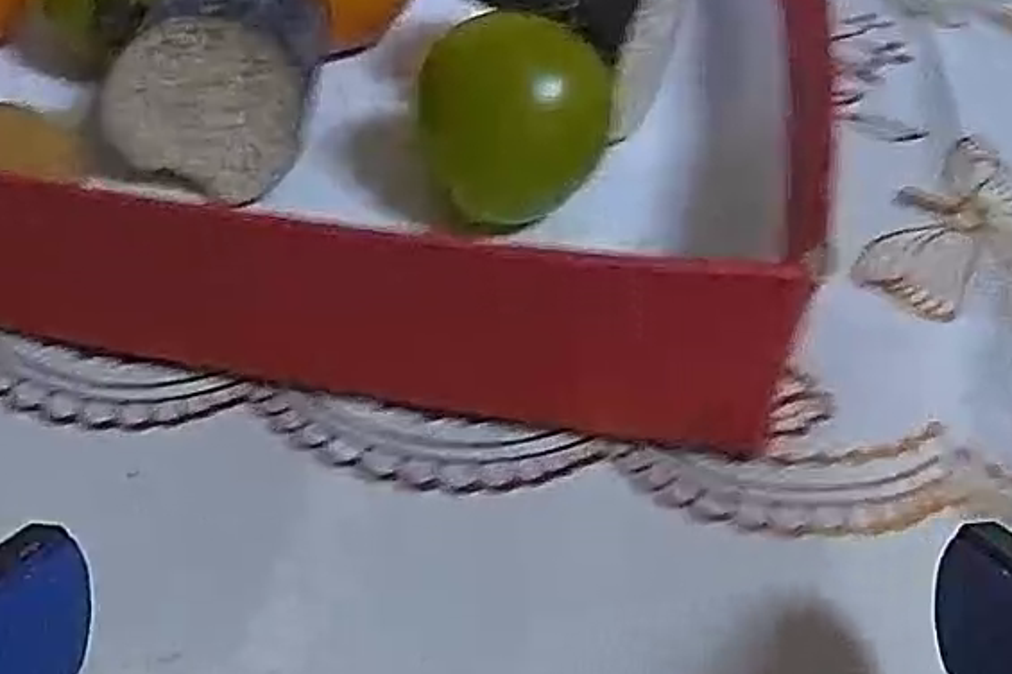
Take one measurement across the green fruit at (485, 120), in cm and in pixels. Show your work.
Real span ≈ 3.2 cm
Edges: (418, 120), (611, 120)
Span in the image = 611 − 418 = 193 px
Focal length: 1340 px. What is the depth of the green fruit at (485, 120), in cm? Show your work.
Distance = focal length × real span / span in the image = 1340 × 3.2 / 193 = 22.2 cm
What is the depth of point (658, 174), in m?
0.249
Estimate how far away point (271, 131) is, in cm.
22.0
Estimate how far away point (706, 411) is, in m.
0.188
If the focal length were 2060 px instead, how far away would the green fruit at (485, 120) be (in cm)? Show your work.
Distance = focal length × real span / span in the image = 2060 × 3.2 / 193 = 34.2 cm
